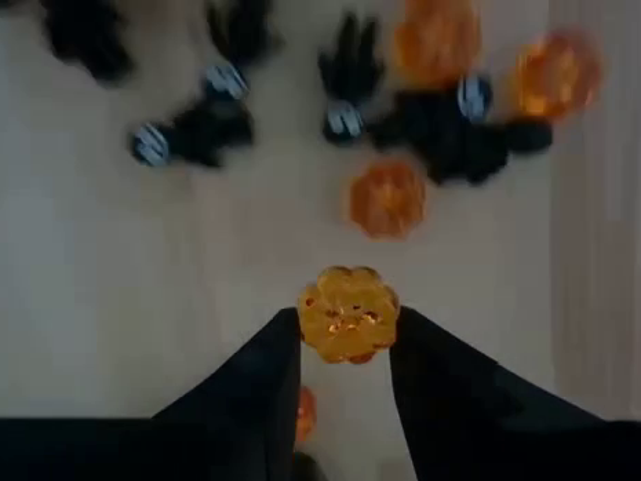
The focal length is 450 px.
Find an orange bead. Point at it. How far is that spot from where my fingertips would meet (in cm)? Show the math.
Where the fingertips would meet: at (344, 327), depth: about 10.9 cm
Orange bead: at (560, 64), depth: about 12.3 cm
Ahead = object depth - fingertip depth = 12.3 - 10.9 = 1.4 cm
Right of the fingertips: about 6.1 cm
Down from the fingertips: about -7.0 cm
Straight-line distance = sqrt(ahead^2 + right^2 + down^2) = sqrt(1.4^2 + 6.1^2 + (-7.0)^2) = 9.4 cm
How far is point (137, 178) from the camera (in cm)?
13.4
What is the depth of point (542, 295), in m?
0.14
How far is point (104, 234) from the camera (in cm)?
13.8
